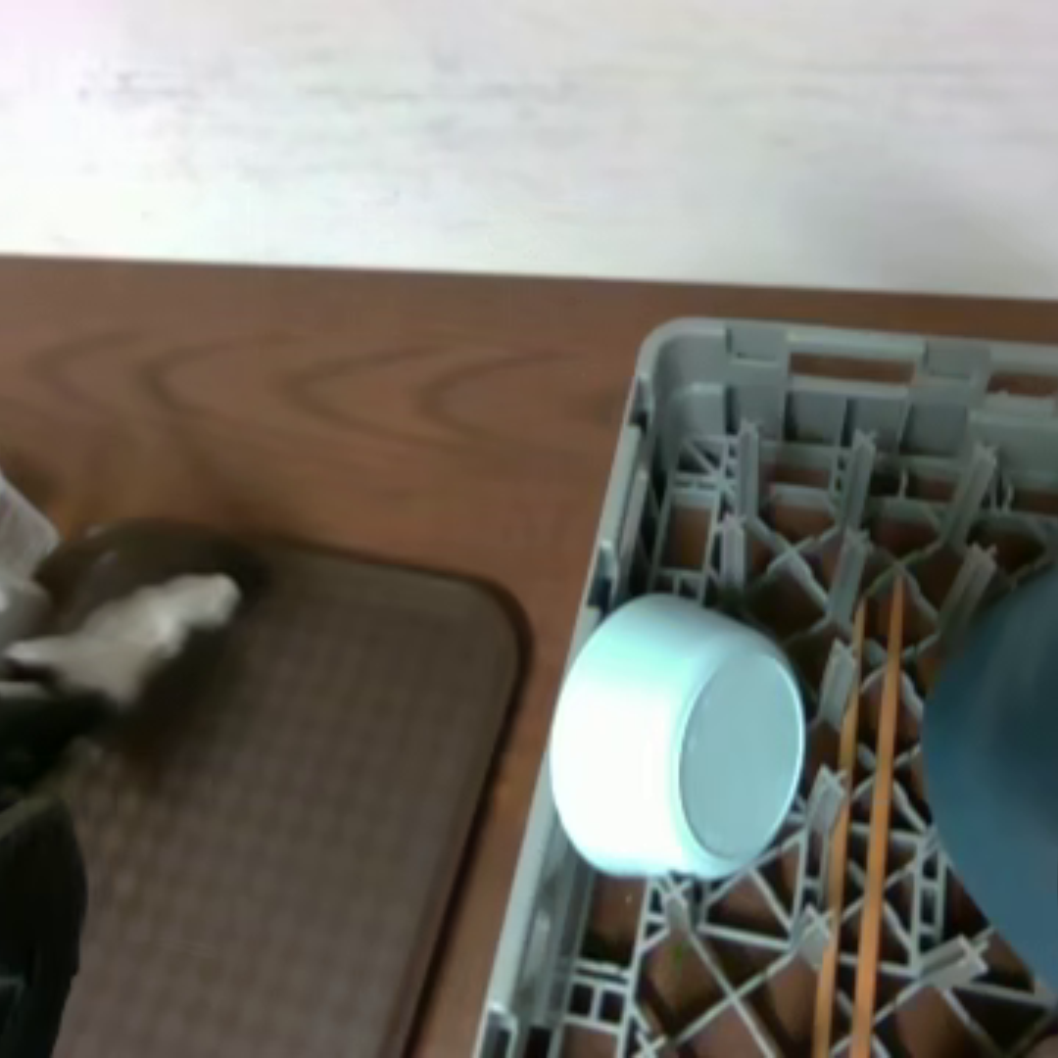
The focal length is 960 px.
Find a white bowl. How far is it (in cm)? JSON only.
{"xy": [677, 736], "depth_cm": 35.2}
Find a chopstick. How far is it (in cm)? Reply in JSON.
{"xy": [853, 709], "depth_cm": 45.2}
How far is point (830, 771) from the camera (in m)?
0.43
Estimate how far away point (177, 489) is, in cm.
59.9
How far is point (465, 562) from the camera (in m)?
0.55
